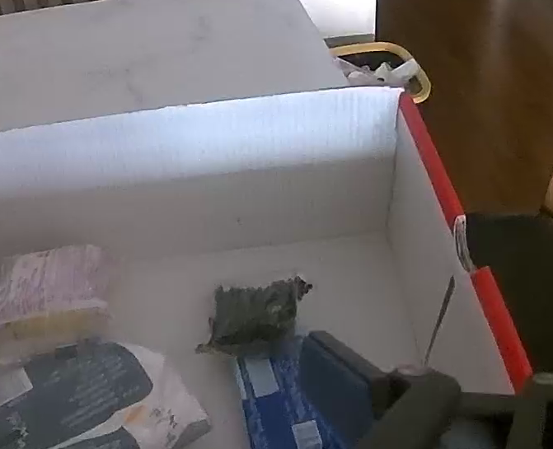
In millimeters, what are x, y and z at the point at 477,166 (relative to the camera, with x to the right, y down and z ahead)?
(511, -138, 1489)

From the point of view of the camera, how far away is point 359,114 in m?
0.306

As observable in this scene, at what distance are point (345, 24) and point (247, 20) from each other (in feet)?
2.756

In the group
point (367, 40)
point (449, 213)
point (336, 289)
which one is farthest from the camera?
point (367, 40)

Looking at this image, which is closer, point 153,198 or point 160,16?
point 153,198

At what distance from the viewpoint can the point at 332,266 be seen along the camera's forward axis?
35.2cm

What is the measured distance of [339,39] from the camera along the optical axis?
1368 millimetres

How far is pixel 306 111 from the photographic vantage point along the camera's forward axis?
30.1 cm

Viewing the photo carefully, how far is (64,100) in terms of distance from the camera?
0.476 metres

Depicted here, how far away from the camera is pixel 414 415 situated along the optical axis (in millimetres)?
83

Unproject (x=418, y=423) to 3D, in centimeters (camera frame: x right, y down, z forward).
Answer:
(2.0, 2.7, 8.1)

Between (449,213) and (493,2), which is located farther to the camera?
(493,2)

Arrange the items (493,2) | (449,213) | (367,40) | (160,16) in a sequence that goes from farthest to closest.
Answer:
(493,2), (367,40), (160,16), (449,213)

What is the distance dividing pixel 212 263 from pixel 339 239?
7.7cm

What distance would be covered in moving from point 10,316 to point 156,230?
0.335ft

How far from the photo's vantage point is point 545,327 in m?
0.669

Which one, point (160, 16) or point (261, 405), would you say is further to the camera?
point (160, 16)

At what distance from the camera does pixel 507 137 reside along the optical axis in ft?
5.112

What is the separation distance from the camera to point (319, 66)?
50.0 cm

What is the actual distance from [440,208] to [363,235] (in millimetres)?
112

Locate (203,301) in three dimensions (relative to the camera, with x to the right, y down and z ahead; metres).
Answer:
(-0.040, 0.042, 0.338)

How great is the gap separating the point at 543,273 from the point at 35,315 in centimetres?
63.7

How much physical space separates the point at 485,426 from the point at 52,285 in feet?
0.775
